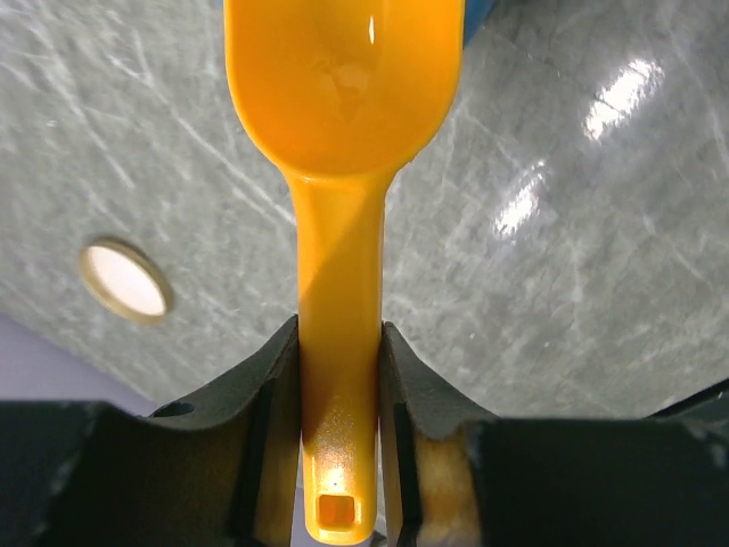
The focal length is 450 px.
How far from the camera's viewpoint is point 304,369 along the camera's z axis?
0.408ft

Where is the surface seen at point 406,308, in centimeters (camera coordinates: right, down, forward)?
(2.8, 2.0, 28.8)

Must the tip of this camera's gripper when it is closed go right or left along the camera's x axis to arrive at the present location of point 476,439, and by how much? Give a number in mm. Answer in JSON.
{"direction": "right", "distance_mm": 16}

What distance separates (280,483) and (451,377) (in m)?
0.23

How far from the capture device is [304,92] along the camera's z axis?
0.341 ft

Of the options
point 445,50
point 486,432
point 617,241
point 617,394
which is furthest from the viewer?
point 617,394

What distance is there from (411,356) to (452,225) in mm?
143

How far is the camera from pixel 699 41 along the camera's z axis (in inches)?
6.23

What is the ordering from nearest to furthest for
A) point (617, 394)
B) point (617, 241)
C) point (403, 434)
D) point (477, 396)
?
point (403, 434) → point (617, 241) → point (617, 394) → point (477, 396)

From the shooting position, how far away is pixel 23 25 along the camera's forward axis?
0.26 meters

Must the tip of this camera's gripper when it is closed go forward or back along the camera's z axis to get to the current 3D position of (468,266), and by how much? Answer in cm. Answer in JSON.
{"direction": "forward", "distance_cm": 10.3}

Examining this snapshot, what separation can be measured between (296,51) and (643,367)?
253 millimetres

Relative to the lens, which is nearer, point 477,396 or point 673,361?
point 673,361

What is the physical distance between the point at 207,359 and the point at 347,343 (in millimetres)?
335

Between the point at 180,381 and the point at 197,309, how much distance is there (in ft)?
0.44

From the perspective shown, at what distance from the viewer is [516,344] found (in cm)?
27.5

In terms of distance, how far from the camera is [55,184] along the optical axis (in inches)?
13.21

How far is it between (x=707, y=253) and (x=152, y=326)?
1.375 ft

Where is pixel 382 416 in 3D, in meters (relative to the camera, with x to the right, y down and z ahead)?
(0.006, 0.040, 0.128)

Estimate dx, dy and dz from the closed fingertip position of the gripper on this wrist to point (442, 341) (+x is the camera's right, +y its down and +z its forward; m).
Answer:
(0.058, 0.025, 0.146)

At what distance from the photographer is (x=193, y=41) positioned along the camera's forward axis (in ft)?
0.74

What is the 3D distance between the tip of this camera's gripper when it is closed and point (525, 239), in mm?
126

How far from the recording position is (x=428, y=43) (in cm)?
10.0

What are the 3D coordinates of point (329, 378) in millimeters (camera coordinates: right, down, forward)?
(-9, 28, 122)

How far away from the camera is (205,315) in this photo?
0.37 m

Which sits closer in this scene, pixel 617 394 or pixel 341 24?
pixel 341 24

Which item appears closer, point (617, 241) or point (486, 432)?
point (486, 432)
